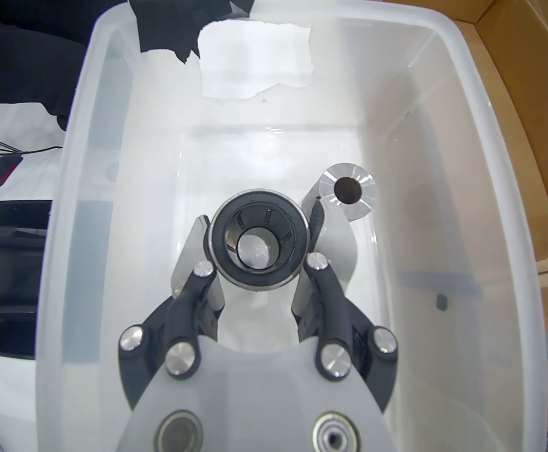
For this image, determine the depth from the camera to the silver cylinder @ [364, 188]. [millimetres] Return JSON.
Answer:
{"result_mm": 128}
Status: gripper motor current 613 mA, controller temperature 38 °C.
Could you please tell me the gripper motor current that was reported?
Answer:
The reported gripper motor current is 613 mA.
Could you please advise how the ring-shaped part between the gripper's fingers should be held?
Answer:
Gently, by its outer sides.
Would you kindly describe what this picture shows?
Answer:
A two-fingered gripper is positioned around a round, hollow part with a dark rim inside a translucent plastic bin, with a shiny metal cylinder beside it and a torn white piece on the bin's far wall.
